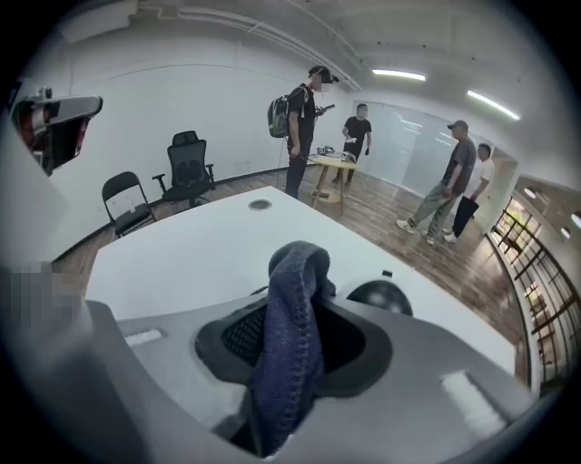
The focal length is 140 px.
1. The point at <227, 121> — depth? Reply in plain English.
I'd estimate 1.73 meters.
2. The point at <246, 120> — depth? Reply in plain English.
I'd estimate 1.90 meters.
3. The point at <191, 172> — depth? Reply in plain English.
I'd estimate 1.28 meters.
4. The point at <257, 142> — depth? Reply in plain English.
I'd estimate 2.28 meters.
